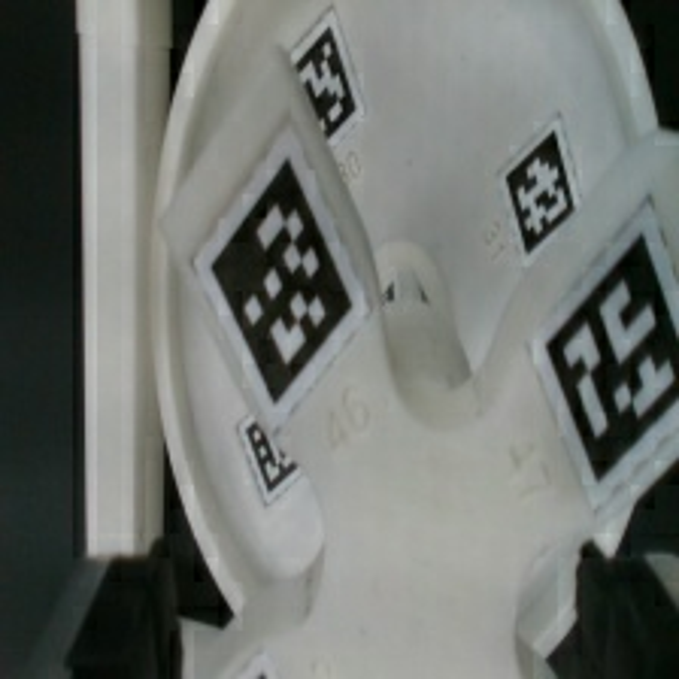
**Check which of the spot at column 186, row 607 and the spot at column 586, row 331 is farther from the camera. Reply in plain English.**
I think the spot at column 186, row 607.

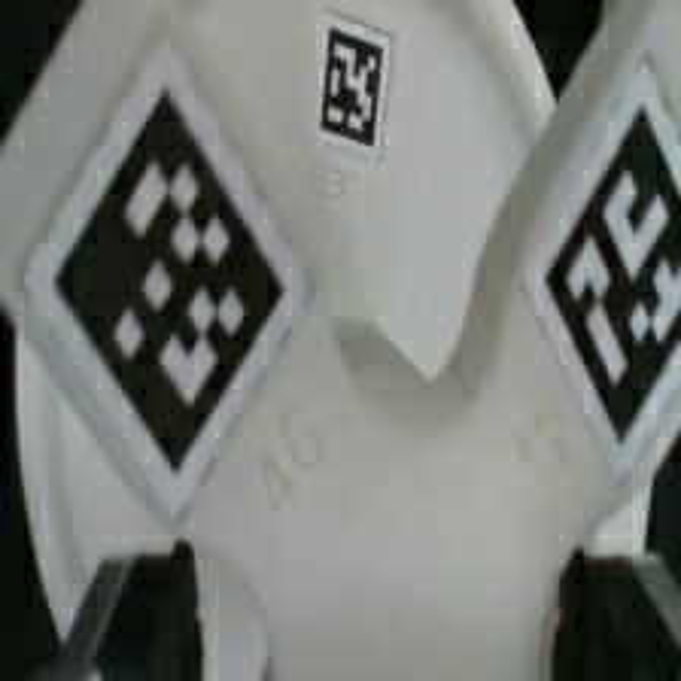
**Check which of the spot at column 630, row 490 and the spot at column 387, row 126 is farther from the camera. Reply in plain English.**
I think the spot at column 387, row 126.

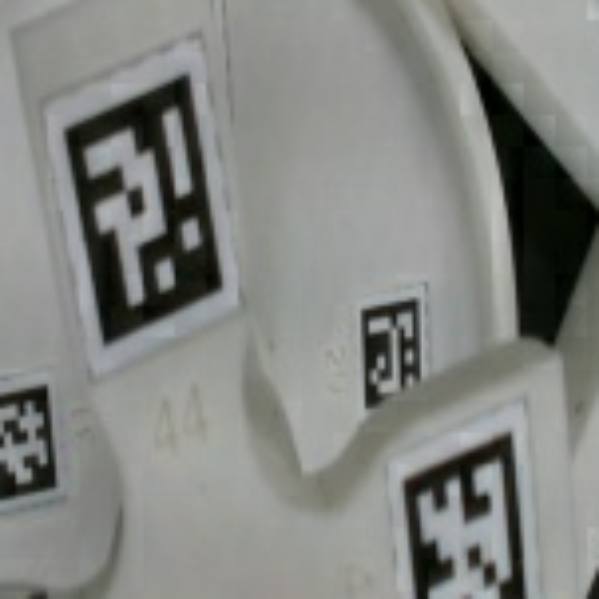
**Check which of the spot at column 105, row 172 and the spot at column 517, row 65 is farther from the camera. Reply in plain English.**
I think the spot at column 517, row 65.

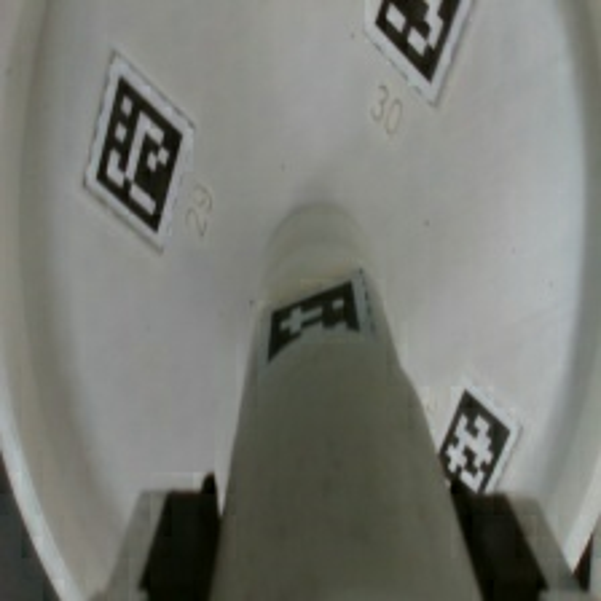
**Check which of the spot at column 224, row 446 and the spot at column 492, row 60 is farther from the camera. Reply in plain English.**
I think the spot at column 224, row 446.

